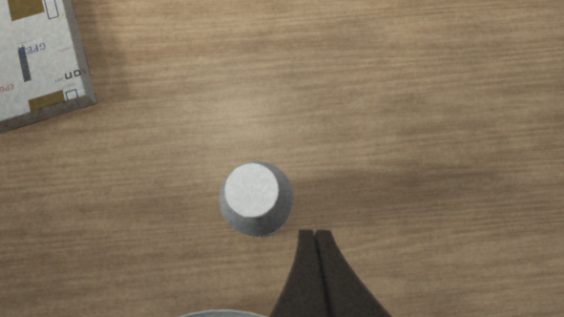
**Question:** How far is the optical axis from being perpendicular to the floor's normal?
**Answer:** Approx. 79°.

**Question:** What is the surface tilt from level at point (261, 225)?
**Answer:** Approx. 68°.

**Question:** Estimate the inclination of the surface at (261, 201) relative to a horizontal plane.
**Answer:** Approx. 0°.

